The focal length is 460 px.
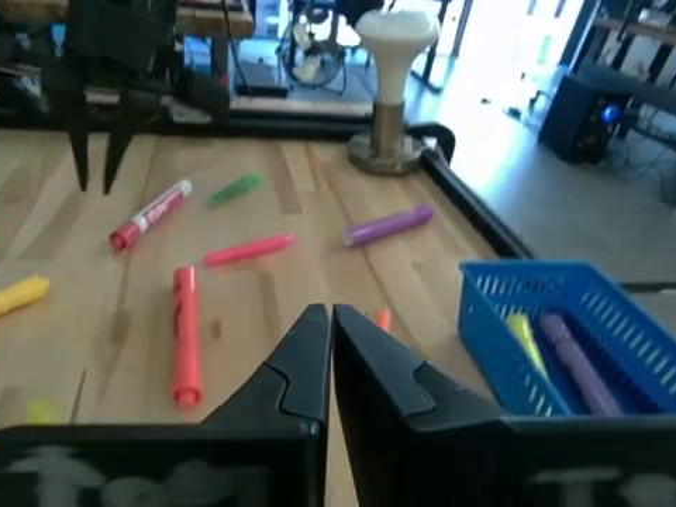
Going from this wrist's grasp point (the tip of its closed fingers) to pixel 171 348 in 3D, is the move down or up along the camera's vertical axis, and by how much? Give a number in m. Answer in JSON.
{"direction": "down", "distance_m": 0.047}

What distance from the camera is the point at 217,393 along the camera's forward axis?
28.1 cm

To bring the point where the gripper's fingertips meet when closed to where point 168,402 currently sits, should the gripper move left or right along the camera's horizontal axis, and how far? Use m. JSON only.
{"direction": "left", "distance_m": 0.103}

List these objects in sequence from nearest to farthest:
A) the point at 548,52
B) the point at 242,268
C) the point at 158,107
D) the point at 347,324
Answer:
the point at 347,324
the point at 158,107
the point at 242,268
the point at 548,52

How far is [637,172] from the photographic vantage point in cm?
316.0

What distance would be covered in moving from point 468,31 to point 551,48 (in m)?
0.726

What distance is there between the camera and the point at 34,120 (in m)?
0.545

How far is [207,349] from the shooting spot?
1.012ft

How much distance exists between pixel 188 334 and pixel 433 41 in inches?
16.37

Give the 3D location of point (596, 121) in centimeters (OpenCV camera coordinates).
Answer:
(161.8, -83.0, 302.4)

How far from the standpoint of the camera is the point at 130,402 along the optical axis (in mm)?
265

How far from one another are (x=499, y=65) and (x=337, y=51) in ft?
5.735

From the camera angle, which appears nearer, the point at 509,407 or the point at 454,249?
the point at 509,407

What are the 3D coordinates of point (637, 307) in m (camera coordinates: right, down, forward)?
(0.201, 0.037, 0.328)

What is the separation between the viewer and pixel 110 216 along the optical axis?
0.421 m

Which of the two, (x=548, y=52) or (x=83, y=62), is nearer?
(x=83, y=62)

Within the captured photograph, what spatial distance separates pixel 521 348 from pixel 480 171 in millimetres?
2705

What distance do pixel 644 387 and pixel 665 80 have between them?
3773mm

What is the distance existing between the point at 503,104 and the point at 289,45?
73.07 inches

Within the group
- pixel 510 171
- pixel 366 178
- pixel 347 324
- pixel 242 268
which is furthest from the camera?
pixel 510 171

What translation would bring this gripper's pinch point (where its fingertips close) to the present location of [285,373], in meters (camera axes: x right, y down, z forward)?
(-0.008, 0.001, -0.040)

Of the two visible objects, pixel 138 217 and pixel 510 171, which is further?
pixel 510 171

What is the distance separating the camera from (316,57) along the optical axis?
3.416 meters

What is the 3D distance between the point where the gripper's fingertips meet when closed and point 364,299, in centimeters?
27.3

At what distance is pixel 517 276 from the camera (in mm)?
355

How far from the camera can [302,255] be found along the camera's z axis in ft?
1.371

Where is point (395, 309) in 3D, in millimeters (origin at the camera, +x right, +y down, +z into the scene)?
(45, 45, 377)
